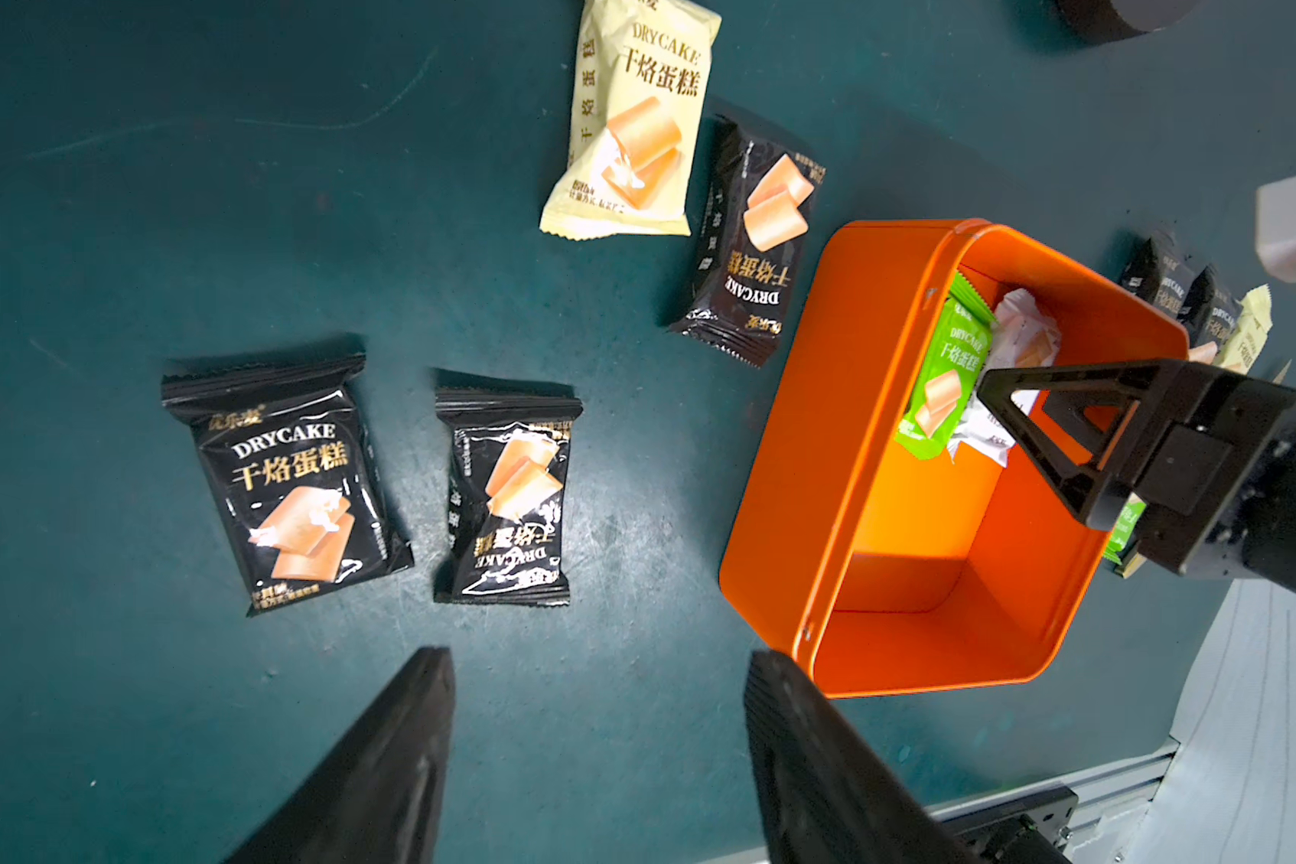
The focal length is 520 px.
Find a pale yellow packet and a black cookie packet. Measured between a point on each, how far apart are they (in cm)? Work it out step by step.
Pale yellow packet: at (643, 52), depth ≈ 16.0 cm
Black cookie packet: at (511, 428), depth ≈ 17.8 cm
Offset in the image plane ≈ 11.9 cm
Depth offset = 17.8 − 16.0 = 1.8 cm
Distance = √(offset in the image plane² + depth offset²) = √(11.9² + 1.8²) = 12.0 cm
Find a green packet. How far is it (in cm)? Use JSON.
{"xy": [965, 323], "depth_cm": 24.6}
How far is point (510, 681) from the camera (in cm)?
22.2
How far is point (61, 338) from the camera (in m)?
0.140
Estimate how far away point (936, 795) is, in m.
0.386
